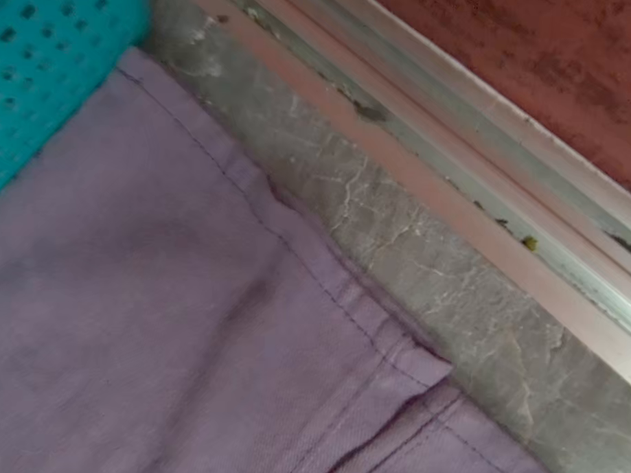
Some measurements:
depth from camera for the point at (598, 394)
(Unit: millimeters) 193 mm
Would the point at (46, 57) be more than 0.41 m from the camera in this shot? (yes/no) no
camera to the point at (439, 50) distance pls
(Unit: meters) 0.273 m
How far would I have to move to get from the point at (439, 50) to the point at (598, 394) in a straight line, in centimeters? 17.5 cm
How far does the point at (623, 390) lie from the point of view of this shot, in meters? 0.193 m
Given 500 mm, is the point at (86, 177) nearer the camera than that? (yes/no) yes
